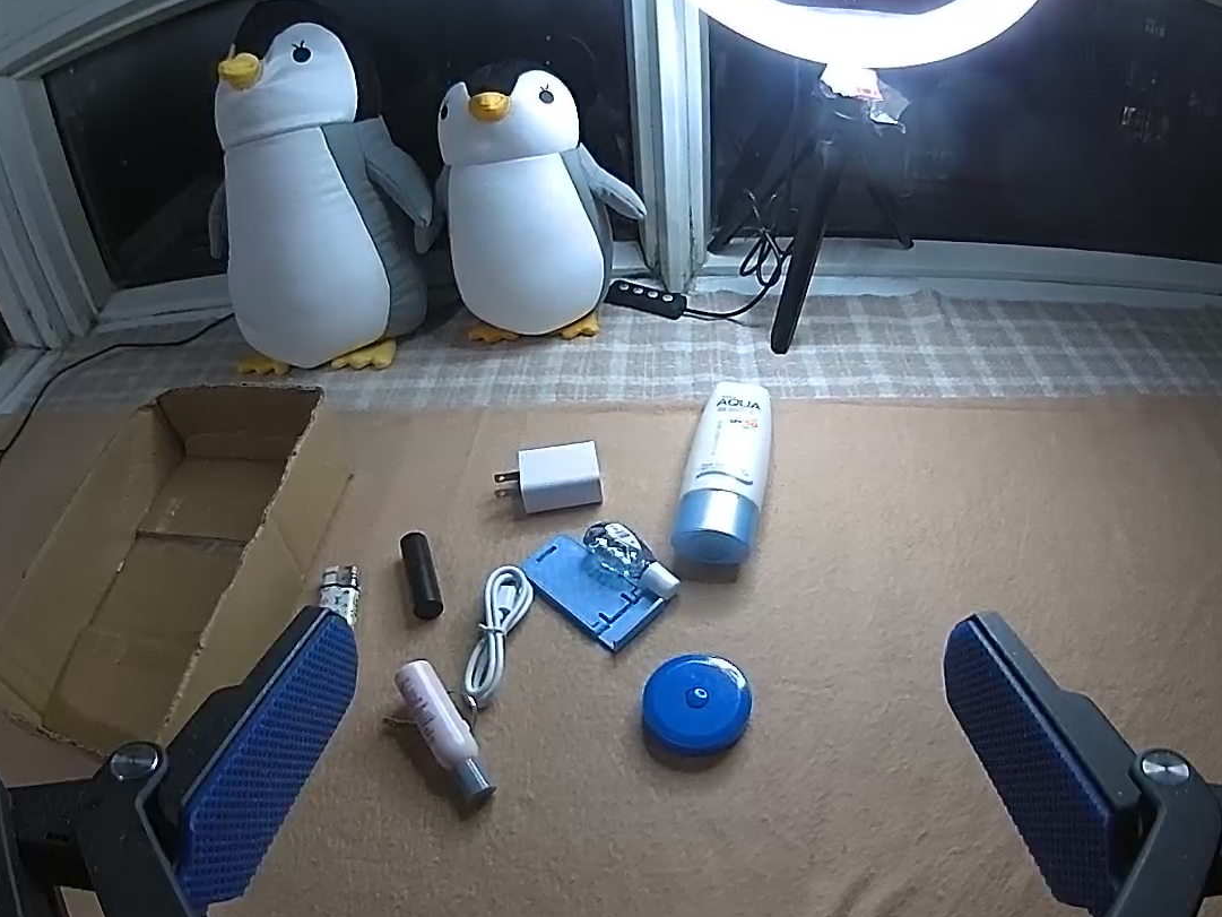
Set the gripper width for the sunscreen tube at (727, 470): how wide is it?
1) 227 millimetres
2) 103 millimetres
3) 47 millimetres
3) 47 millimetres
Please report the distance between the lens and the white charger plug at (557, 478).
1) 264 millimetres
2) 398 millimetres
2) 398 millimetres
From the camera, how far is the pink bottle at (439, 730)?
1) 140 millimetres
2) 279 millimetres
2) 279 millimetres
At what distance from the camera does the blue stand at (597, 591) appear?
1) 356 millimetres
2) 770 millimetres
1) 356 millimetres
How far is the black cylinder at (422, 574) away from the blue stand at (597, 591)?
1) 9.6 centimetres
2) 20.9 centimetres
1) 9.6 centimetres
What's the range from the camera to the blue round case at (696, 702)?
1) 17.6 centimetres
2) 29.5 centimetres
2) 29.5 centimetres
